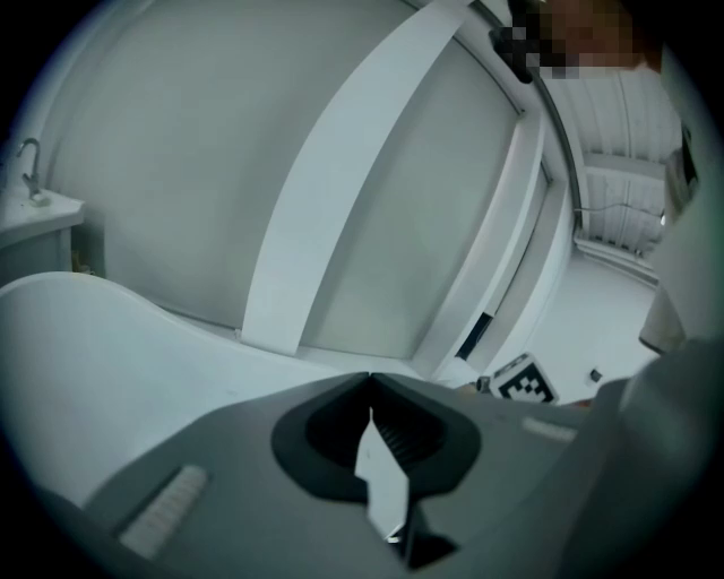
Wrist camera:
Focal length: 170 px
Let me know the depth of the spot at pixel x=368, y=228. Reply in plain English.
It's 711 mm away.
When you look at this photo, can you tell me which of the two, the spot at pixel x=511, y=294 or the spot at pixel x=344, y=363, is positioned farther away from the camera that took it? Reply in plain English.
I think the spot at pixel x=511, y=294.
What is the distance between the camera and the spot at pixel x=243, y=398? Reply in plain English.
512 mm, roughly.
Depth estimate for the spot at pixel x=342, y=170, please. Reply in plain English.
About 434 mm from the camera.
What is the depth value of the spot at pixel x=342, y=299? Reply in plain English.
Around 795 mm.
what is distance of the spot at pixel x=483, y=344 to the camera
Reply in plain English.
The camera is 1516 mm from the spot at pixel x=483, y=344.
